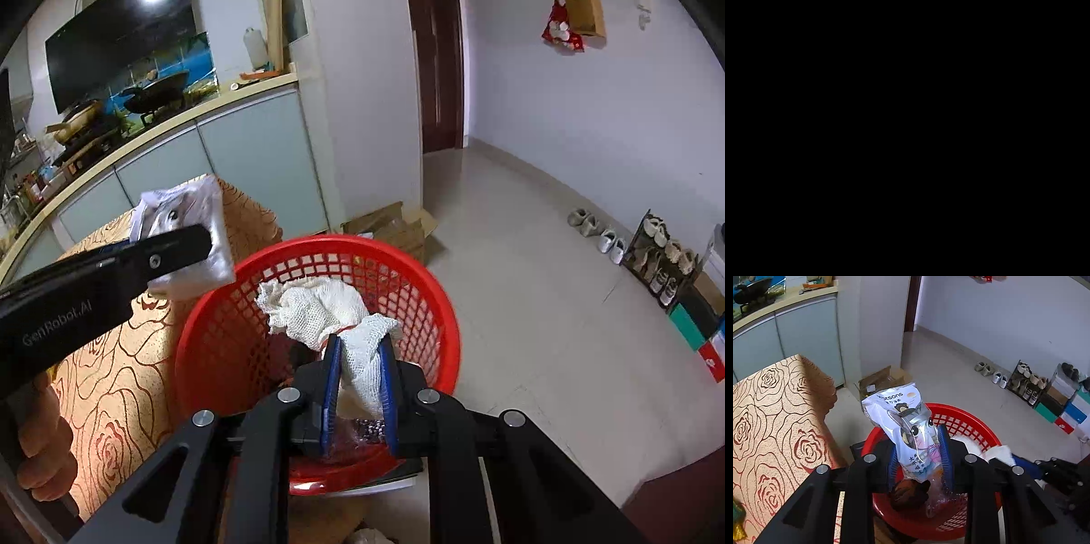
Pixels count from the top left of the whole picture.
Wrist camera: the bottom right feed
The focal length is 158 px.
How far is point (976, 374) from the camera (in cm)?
161.7
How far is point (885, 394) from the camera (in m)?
0.114
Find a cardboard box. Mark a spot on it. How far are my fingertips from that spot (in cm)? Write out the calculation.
Where the fingertips would meet: at (918, 431), depth ≈ 13.1 cm
Cardboard box: at (881, 379), depth ≈ 99.8 cm
Forward = object depth − fingertip depth = 99.8 − 13.1 = 86.7 cm
Right of the fingertips ≈ -24.2 cm
Down from the fingertips ≈ -10.6 cm
Straight-line distance = √(forward² + right² + down²) = √(86.7² + (-24.2)² + (-10.6)²) = 90.6 cm
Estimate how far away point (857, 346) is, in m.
0.782
